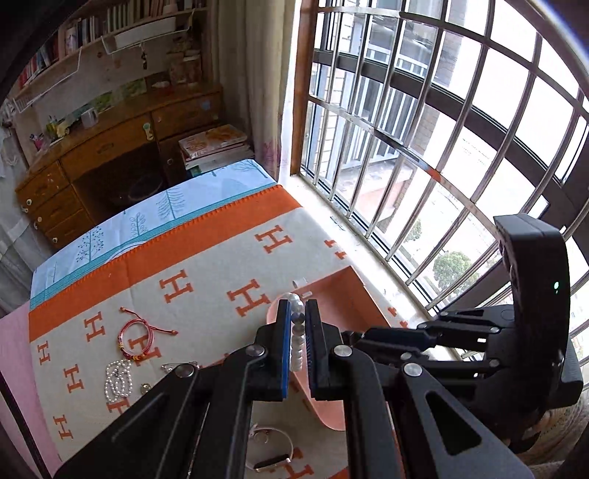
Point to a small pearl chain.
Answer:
(118, 380)

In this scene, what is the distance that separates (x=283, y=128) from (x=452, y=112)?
500mm

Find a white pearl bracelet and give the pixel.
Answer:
[297, 350]

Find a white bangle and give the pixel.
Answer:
[272, 453]

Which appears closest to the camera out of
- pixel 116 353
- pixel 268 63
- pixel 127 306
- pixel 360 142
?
pixel 116 353

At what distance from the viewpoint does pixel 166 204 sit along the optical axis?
40.8 cm

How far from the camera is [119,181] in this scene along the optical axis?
0.865m

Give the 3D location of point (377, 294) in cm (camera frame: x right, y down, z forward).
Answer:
(12.8, 6.7, 32.1)

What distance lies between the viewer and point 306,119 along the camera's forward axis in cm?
83.7

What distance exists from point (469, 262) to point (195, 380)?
0.654 m

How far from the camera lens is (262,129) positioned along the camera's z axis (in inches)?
25.78

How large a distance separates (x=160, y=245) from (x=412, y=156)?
61.8 cm

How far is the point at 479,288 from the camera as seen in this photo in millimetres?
474

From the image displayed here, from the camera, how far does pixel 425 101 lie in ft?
1.304

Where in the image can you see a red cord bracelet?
(134, 334)

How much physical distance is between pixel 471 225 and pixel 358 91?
512 mm

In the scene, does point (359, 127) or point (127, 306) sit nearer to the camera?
point (127, 306)

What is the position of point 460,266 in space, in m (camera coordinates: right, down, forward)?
(0.468, 0.046, 0.505)

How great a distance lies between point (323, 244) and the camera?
369mm

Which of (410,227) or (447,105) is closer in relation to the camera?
(447,105)

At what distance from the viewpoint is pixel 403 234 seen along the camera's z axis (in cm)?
65.9
